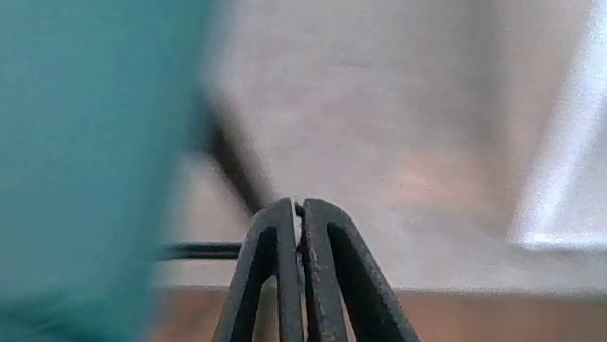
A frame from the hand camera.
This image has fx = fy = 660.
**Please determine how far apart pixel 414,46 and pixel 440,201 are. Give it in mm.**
290

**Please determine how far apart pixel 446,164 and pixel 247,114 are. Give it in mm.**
312

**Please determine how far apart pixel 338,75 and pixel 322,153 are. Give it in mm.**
153

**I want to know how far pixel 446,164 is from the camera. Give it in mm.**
945

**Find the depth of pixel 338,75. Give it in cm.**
106.3

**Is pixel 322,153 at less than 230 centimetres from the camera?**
yes

